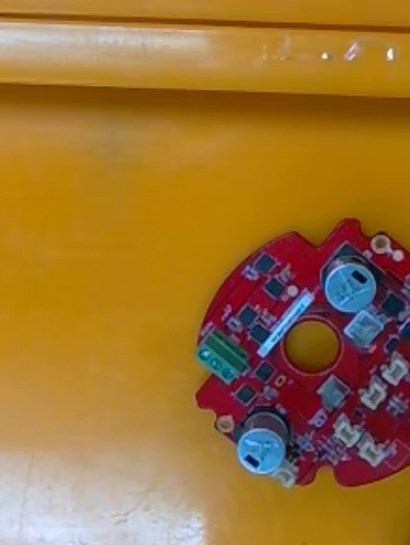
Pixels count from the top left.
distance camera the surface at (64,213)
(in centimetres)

Roughly 25.2 cm.

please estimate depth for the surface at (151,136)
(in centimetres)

Roughly 24.2 cm.

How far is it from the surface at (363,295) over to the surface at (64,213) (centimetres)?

Roughly 10.3 cm.

